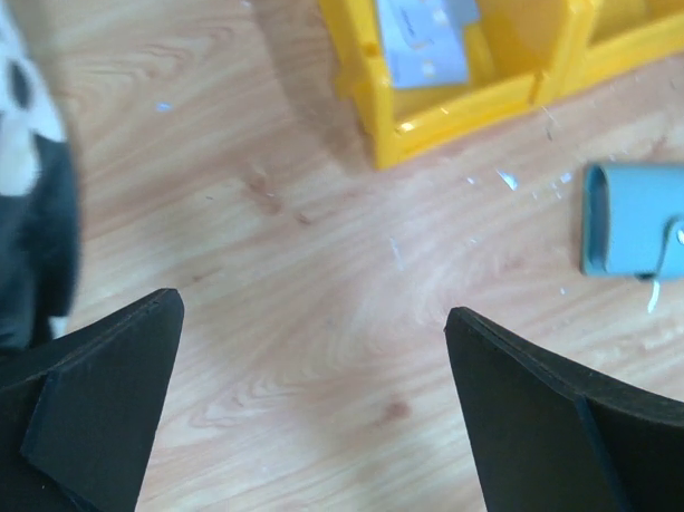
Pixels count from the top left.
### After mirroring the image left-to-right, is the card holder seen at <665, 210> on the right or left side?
left

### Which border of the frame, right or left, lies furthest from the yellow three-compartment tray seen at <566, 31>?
left

